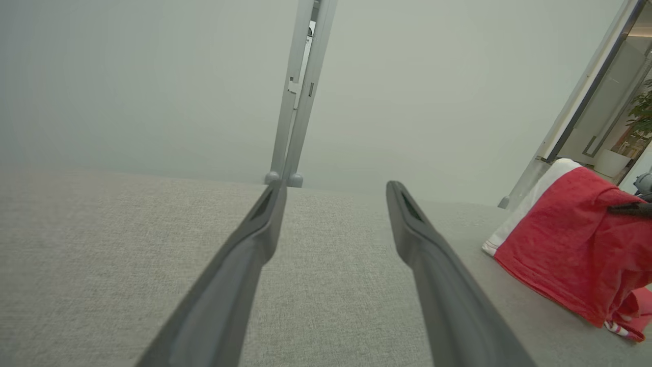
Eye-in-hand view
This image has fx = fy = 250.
(1) Camera distance of the point at column 277, row 128? No need to be exact.
Solution: 659 mm.
(2) Which is closer to the camera if you compare the point at column 336, row 178 and the point at column 419, row 63?
Solution: The point at column 419, row 63.
(3) Which one's nearer, the point at column 395, row 71 or the point at column 142, row 215?
Solution: The point at column 142, row 215.
(4) What is the distance between the camera and the point at column 102, row 159? No need to be exact.
Solution: 582 mm.
(5) How much distance separates the camera from the point at column 106, row 102? No need to be exact.
Solution: 531 mm.
